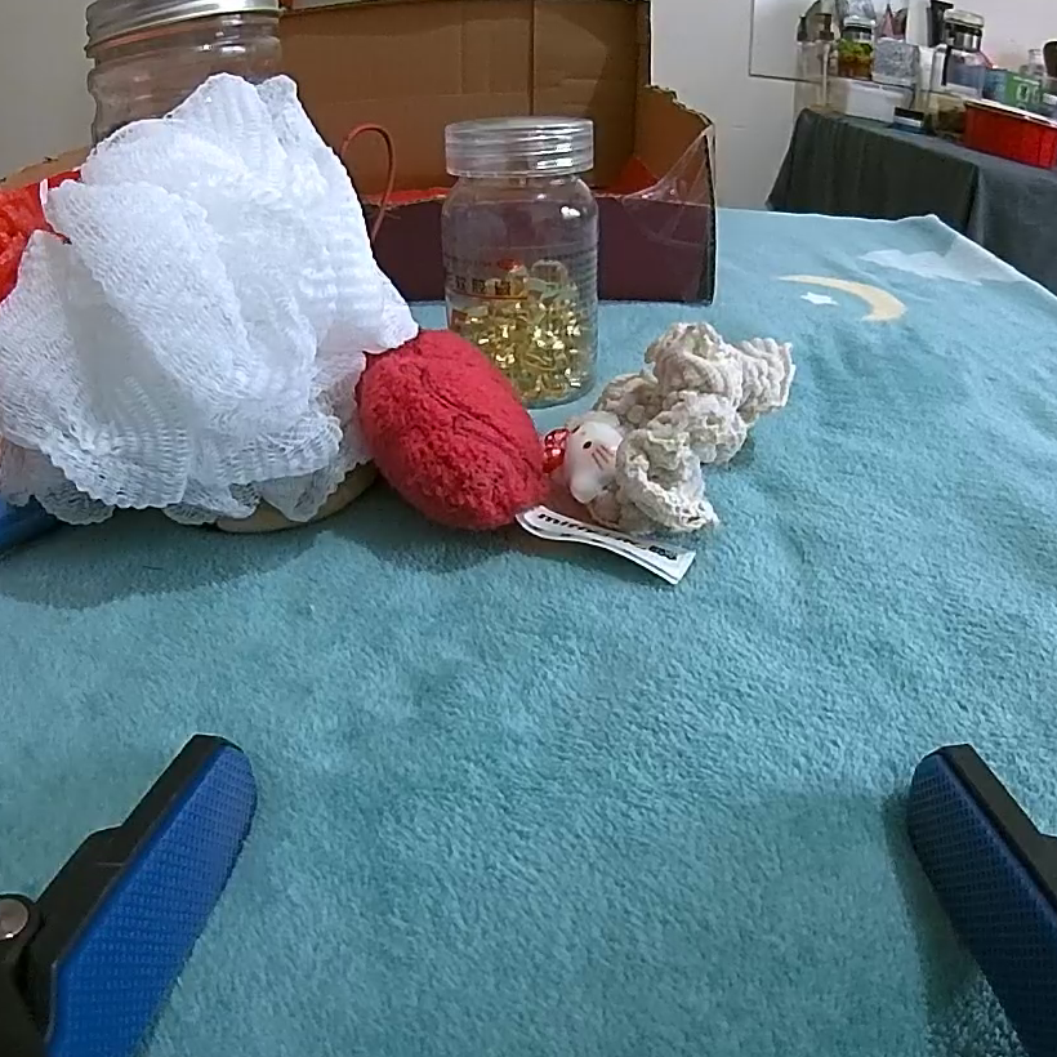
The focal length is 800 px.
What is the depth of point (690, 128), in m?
0.306
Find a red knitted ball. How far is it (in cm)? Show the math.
Pixel: (451, 433)
Opposite edges: (379, 470), (517, 401)
Size in pixels = sqrt((517 - 379)^2 + (470 - 401)^2) = 154 px
Real size ≈ 3.0 cm
Distance = focal length * real size / size in pixels = 800 * 3.0 / 154 = 15.6 cm
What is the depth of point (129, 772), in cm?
10.7
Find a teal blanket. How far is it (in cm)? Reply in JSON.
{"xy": [580, 1033], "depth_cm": 7.9}
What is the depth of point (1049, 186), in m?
0.686
